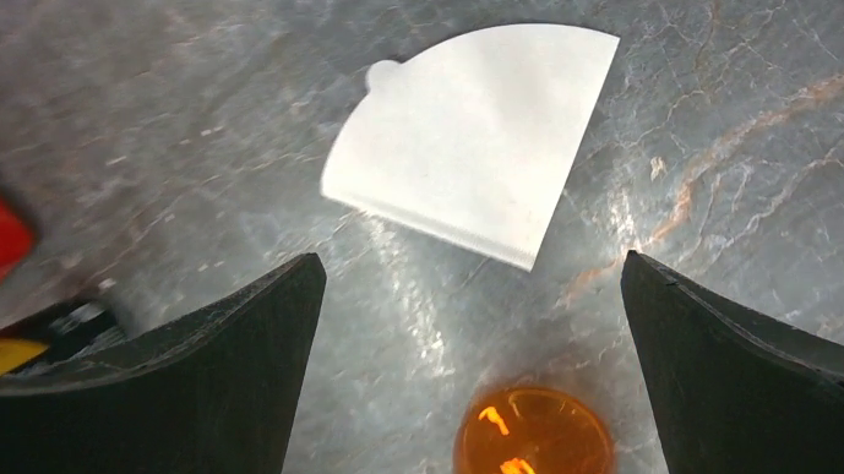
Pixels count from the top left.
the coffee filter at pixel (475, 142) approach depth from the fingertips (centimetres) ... 11
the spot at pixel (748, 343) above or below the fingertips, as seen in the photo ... below
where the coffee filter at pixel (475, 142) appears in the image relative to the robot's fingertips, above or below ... above
